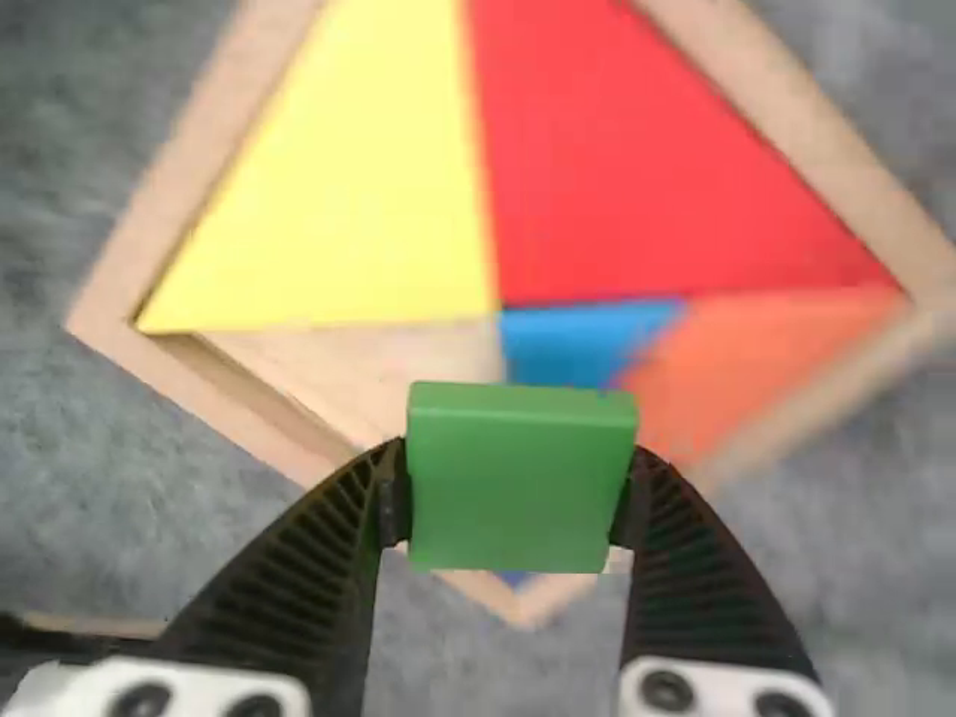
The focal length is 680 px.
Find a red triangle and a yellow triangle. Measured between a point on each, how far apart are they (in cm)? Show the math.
Red triangle: pixel (635, 187), depth ≈ 11.5 cm
Yellow triangle: pixel (344, 217), depth ≈ 12.0 cm
Gap across the image ≈ 5.0 cm
Depth gap = 12.0 - 11.5 = 0.5 cm
Straight-line distance = sqrt(gap across the image^2 + depth gap^2) = sqrt(5.0^2 + 0.5^2) = 5.0 cm
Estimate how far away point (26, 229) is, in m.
0.136
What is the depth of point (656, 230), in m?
0.119
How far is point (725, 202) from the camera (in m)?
0.116
